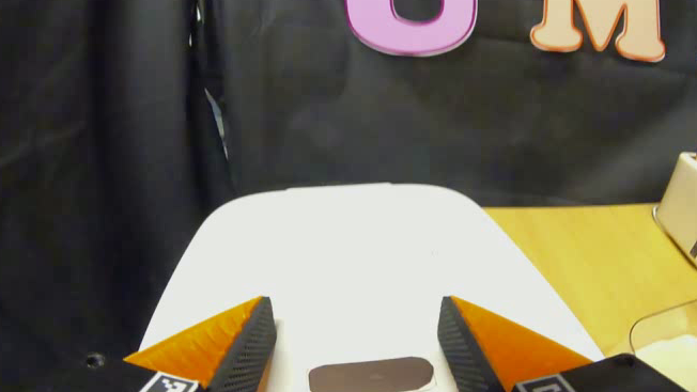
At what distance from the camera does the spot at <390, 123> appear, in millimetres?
645
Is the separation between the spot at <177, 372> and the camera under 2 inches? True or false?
False
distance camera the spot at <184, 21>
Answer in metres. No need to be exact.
0.52
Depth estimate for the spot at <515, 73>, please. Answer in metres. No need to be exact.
0.54
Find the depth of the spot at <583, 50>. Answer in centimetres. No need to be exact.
48
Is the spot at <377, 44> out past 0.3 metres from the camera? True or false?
True
